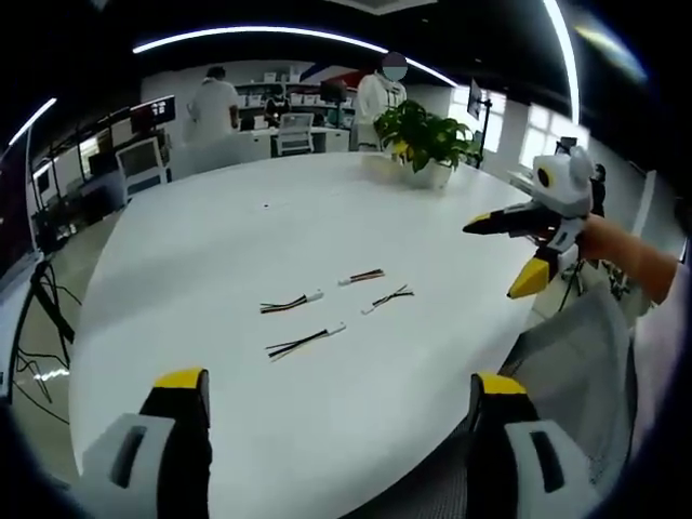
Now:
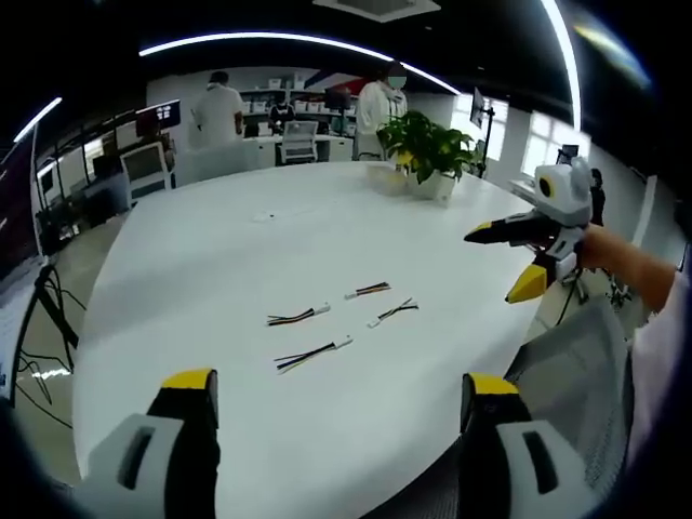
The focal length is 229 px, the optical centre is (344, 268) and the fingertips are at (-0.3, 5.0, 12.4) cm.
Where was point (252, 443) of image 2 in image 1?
[244, 434]
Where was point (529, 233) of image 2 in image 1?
[528, 223]
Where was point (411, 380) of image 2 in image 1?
[407, 369]
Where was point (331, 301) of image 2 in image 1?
[324, 288]
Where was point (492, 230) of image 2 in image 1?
[491, 221]
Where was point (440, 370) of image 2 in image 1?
[437, 360]
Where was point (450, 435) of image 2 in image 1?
[449, 427]
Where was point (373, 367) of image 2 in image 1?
[367, 354]
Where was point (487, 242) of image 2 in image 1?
[485, 233]
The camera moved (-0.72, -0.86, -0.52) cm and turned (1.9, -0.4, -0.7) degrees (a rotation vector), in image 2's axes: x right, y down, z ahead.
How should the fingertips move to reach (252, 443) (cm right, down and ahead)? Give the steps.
Same point in image 1: (244, 434)
Lens distortion: too large to triangulate
Depth ~ 16.3 cm
Right of the camera ~ -9.1 cm
Down from the camera ~ 17.4 cm
From the fingertips = (right, down, depth) - fingertips = (-9.1, 17.4, 16.3) - (-0.3, 5.0, 12.4) = (-8.8, 12.4, 3.9) cm
Between the fingers? no
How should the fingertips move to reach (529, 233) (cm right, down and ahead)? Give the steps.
Same point in image 1: (528, 223)
Lens distortion: too large to triangulate
Depth ~ 21.2 cm
Right of the camera ~ 23.0 cm
Down from the camera ~ -4.5 cm
From the fingertips = (right, down, depth) - fingertips = (23.0, -4.5, 21.2) - (-0.3, 5.0, 12.4) = (23.3, -9.5, 8.8) cm
Between the fingers? no
